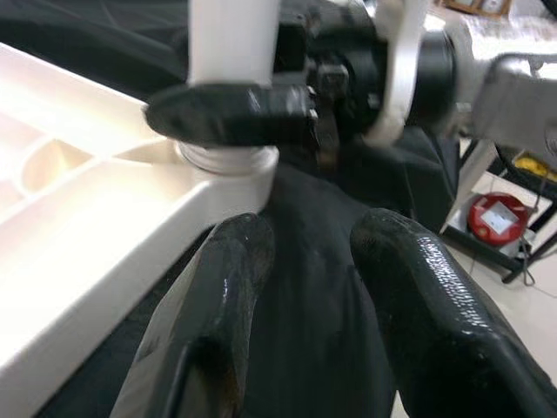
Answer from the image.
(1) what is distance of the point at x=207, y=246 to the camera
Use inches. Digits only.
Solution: 3.1
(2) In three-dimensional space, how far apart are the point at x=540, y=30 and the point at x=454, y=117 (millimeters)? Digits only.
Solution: 45
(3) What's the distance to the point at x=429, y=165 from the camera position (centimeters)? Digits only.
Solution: 27.4
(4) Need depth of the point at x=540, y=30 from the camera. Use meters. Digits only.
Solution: 0.144
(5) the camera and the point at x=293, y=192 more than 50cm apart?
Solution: nope
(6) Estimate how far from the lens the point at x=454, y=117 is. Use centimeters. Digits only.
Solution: 16.0
